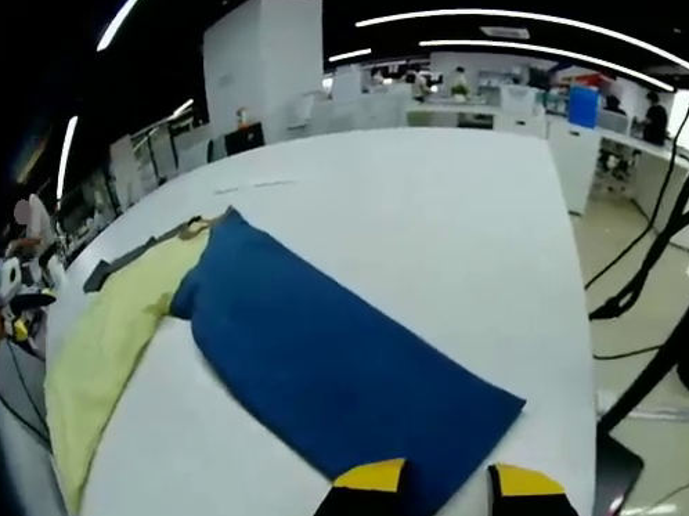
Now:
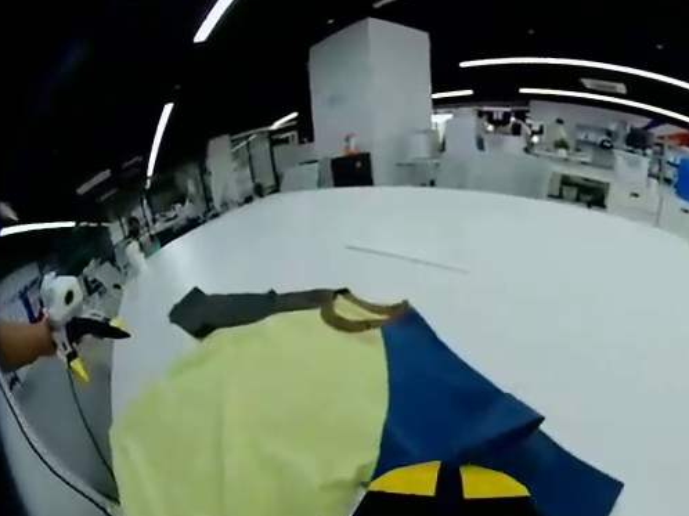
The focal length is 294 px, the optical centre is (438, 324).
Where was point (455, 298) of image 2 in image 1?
[273, 199]
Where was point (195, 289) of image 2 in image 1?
[101, 262]
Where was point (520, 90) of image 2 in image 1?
[420, 44]
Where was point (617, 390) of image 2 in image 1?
[373, 218]
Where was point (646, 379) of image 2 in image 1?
[412, 208]
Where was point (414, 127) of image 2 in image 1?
[303, 91]
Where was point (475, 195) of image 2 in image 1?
[335, 135]
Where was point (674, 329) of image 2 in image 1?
[472, 180]
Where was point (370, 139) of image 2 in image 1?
[261, 110]
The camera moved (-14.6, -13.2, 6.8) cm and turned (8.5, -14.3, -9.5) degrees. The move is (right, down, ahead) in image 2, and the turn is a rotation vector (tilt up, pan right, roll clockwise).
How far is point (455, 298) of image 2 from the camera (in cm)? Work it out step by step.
Same point in image 1: (273, 199)
Lens distortion: too large to triangulate
Depth by eye ≈ 38.5 cm
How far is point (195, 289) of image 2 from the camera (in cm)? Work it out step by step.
Same point in image 1: (101, 262)
Lens distortion: too large to triangulate
Depth by eye ≈ 47.2 cm
